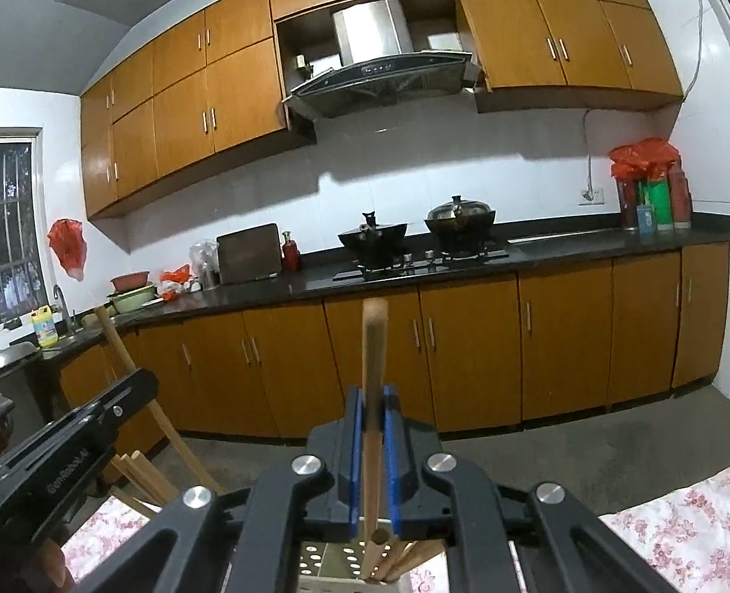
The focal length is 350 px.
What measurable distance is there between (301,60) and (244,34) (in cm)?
36.7

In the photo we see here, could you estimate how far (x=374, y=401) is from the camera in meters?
0.107

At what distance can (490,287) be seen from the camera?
1.271 meters

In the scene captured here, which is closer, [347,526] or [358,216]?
[347,526]

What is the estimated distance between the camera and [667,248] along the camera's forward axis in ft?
3.497

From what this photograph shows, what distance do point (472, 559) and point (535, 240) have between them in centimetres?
179.8

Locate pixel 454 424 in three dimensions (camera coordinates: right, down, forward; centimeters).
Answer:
(39.3, 55.9, 144.1)

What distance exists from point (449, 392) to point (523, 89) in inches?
54.65

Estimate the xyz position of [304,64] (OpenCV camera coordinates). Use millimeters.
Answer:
(-342, -1299, 1646)

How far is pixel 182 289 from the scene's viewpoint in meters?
2.076

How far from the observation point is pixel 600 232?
1501 millimetres

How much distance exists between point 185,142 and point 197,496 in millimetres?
1984

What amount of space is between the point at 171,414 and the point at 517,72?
2536mm

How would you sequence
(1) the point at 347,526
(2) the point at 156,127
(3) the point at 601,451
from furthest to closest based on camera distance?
1. (2) the point at 156,127
2. (3) the point at 601,451
3. (1) the point at 347,526

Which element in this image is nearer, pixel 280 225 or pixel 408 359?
pixel 408 359

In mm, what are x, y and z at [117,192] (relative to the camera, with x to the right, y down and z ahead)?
(-1558, -672, 1751)

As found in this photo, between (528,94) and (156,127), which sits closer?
(528,94)

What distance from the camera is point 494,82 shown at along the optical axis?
4.128 ft

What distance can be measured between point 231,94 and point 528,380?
1.927m

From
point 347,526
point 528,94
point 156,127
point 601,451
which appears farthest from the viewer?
point 156,127

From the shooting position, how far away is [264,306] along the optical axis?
1.467 m

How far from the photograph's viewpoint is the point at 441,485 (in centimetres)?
7.1

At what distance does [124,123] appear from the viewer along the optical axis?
1.633 m
